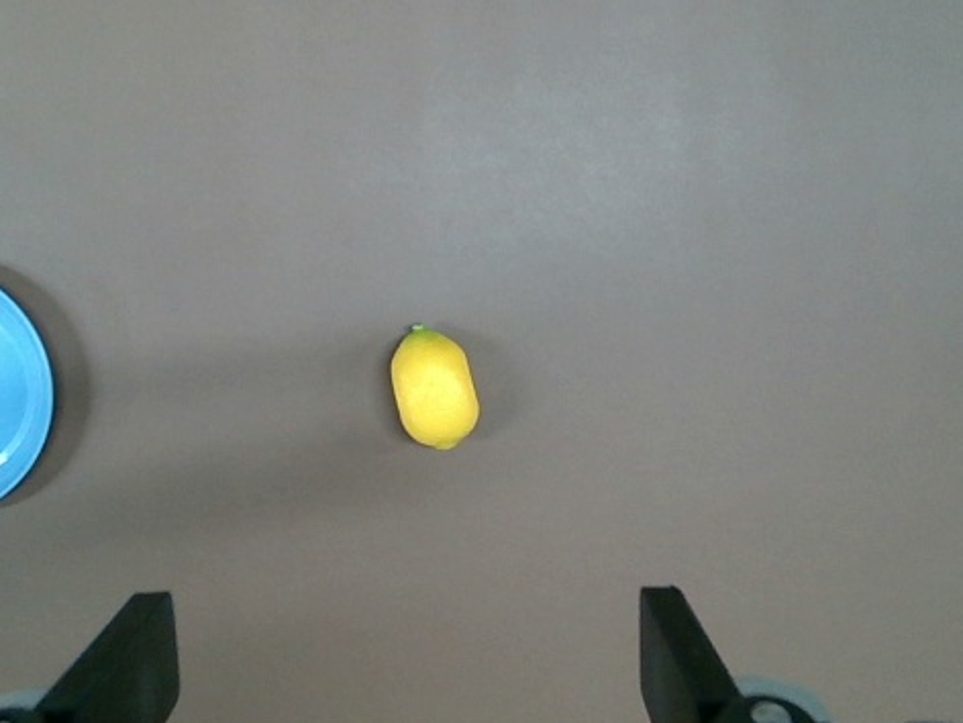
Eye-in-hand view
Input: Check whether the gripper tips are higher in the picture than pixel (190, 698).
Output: Yes.
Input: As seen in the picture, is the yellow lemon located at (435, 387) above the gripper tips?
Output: Yes.
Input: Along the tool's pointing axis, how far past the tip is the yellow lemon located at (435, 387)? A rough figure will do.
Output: The remaining forward travel before the fingers are even with the yellow lemon located at (435, 387) is 15 in.
